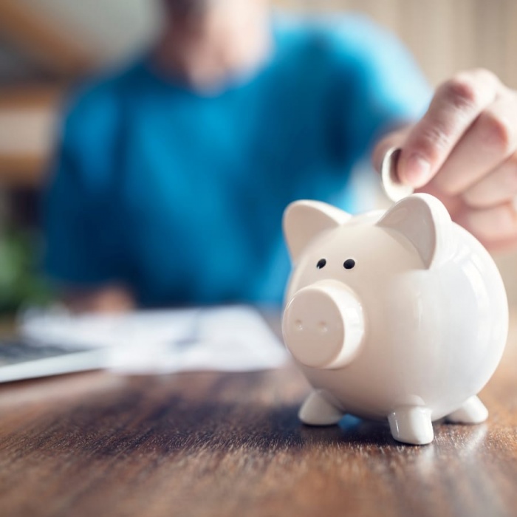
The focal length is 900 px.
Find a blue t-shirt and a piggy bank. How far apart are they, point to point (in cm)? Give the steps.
Blue t-shirt: pixel (218, 164), depth ≈ 105.8 cm
Piggy bank: pixel (391, 316), depth ≈ 41.4 cm
Difference across the image ≈ 17.5 cm
Depth difference = 105.8 - 41.4 = 64.4 cm
Straight-line distance = √(difference across the image² + depth difference²) = √(17.5² + 64.4²) = 66.7 cm
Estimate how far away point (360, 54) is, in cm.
102.2
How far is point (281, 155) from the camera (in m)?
1.055
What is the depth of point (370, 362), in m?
0.418
